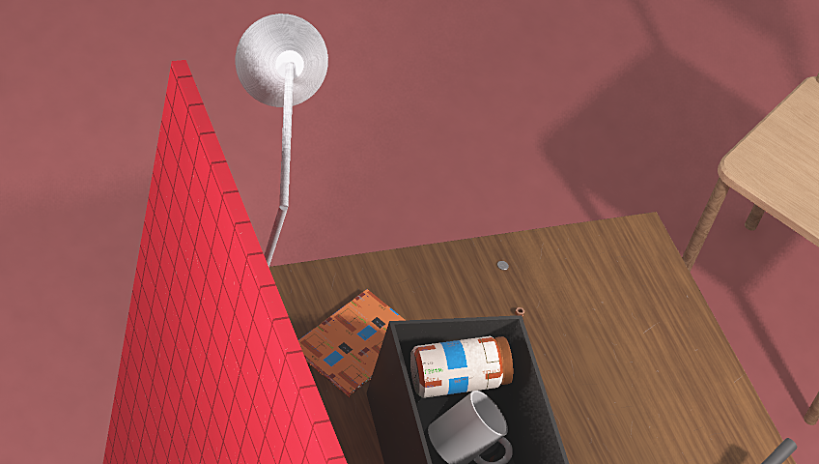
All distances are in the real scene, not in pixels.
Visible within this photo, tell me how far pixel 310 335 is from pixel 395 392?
0.232m

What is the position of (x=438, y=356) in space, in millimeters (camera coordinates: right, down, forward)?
(41, 173, 2881)

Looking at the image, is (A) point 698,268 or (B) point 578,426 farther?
(A) point 698,268

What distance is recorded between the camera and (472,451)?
2906 mm

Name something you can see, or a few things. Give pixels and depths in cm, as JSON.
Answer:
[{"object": "book", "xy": [350, 341], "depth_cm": 310.2}]

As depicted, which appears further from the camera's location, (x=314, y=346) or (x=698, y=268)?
(x=698, y=268)

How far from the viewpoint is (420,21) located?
488.4cm

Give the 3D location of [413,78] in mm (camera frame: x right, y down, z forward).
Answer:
(10, -351, 4748)

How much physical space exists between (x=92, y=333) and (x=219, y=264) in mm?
1436

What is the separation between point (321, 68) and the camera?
9.750 ft

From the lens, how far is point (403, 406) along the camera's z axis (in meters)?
2.880

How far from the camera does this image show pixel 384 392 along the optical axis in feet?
9.724

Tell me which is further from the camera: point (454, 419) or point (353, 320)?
point (353, 320)

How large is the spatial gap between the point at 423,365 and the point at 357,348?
0.245 m

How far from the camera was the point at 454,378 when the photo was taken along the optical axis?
2.881 metres

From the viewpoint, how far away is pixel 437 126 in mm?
4660

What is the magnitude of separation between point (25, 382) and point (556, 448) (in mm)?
1446

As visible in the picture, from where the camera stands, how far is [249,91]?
2976 millimetres
